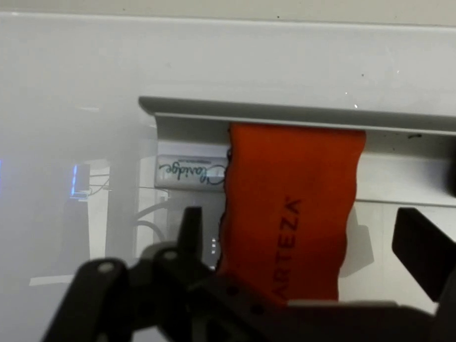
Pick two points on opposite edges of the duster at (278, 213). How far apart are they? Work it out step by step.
Real size ≈ 5.3 cm
Opposite edges: (225, 208), (347, 220)
Size in pixels = √((347 - 225)² + (220 - 208)²) = 123 px
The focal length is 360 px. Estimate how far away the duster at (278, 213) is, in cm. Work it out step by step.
Distance = focal length × real size / size in pixels = 360 × 5.3 / 123 = 15.5 cm
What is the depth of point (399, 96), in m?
0.210
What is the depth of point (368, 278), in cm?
20.8
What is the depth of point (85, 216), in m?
0.211
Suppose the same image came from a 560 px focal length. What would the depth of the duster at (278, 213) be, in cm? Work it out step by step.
Distance = focal length × real size / size in pixels = 560 × 5.3 / 123 = 24.1 cm
